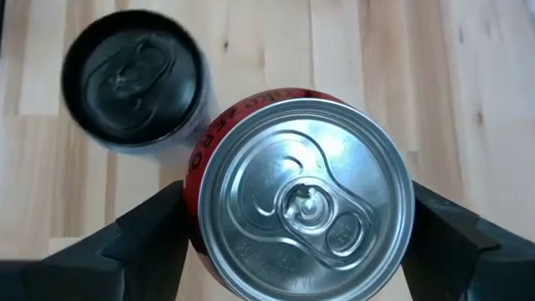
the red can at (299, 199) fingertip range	2.7 centimeters.
